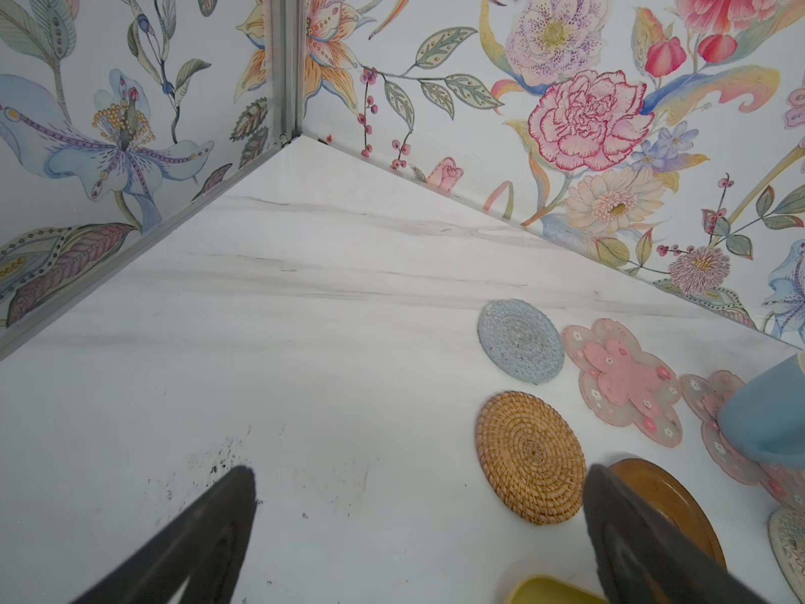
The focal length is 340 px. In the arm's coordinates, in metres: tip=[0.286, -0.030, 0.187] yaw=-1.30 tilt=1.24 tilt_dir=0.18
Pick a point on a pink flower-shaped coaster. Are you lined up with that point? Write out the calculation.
Pink flower-shaped coaster: at (630, 386)
Spot straight below the gripper: (342, 577)
Error right in the picture ~ 0.307 m
Error up in the picture ~ 0.168 m
Picture right, in the arm's axes = (cos(yaw), sin(yaw)) = (cos(-1.30), sin(-1.30)) = (0.267, -0.964)
Picture up, in the arm's axes = (-sin(yaw), cos(yaw)) = (0.964, 0.267)
Move = error right * picture right + error up * picture up = 0.307 * (0.267, -0.964) + 0.168 * (0.964, 0.267) = (0.244, -0.251) m
Target = tip + move = (0.286, -0.030) + (0.244, -0.251) = (0.530, -0.281) m
Length of the move = sqrt(0.244**2 + (-0.251)**2) = 0.350 m
Lined up (within 0.02 m)? 0.350 >= 0.02, so no
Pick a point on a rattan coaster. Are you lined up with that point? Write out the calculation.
Rattan coaster: at (530, 449)
Spot straight below the gripper: (342, 577)
Error right in the picture ~ 0.155 m
Error up in the picture ~ 0.088 m
Picture right, in the arm's axes = (cos(yaw), sin(yaw)) = (cos(-1.30), sin(-1.30)) = (0.267, -0.964)
Picture up, in the arm's axes = (-sin(yaw), cos(yaw)) = (0.964, 0.267)
Move = error right * picture right + error up * picture up = 0.155 * (0.267, -0.964) + 0.088 * (0.964, 0.267) = (0.126, -0.126) m
Target = tip + move = (0.286, -0.030) + (0.126, -0.126) = (0.412, -0.156) m
Length of the move = sqrt(0.126**2 + (-0.126)**2) = 0.178 m
Lined up (within 0.02 m)? 0.178 >= 0.02, so no
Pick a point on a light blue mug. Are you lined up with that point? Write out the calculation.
Light blue mug: at (801, 413)
Spot straight below the gripper: (342, 577)
Error right in the picture ~ 0.399 m
Error up in the picture ~ 0.110 m
Picture right, in the arm's axes = (cos(yaw), sin(yaw)) = (cos(-1.30), sin(-1.30)) = (0.267, -0.964)
Picture up, in the arm's axes = (-sin(yaw), cos(yaw)) = (0.964, 0.267)
Move = error right * picture right + error up * picture up = 0.399 * (0.267, -0.964) + 0.110 * (0.964, 0.267) = (0.213, -0.355) m
Target = tip + move = (0.286, -0.030) + (0.213, -0.355) = (0.499, -0.385) m
Length of the move = sqrt(0.213**2 + (-0.355)**2) = 0.414 m
Lined up (within 0.02 m)? 0.414 >= 0.02, so no
